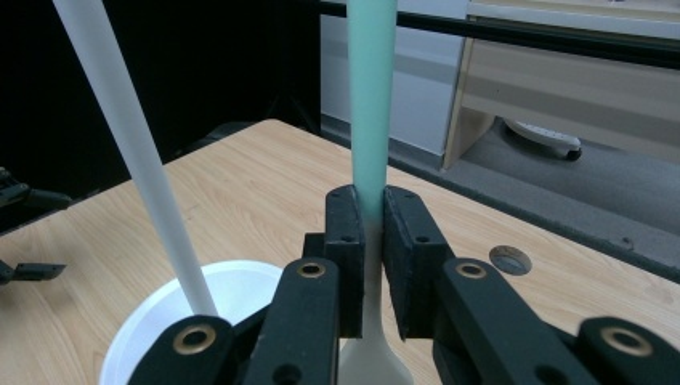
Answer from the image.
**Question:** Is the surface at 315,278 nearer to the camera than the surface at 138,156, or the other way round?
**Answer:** the surface at 315,278

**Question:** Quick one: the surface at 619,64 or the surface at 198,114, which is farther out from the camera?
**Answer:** the surface at 198,114

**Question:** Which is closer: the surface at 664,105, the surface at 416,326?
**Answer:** the surface at 416,326

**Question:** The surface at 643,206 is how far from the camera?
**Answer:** around 1465 millimetres

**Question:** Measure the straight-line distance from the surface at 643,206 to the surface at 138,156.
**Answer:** around 1892 millimetres

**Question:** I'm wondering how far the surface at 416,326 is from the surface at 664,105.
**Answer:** around 1414 millimetres

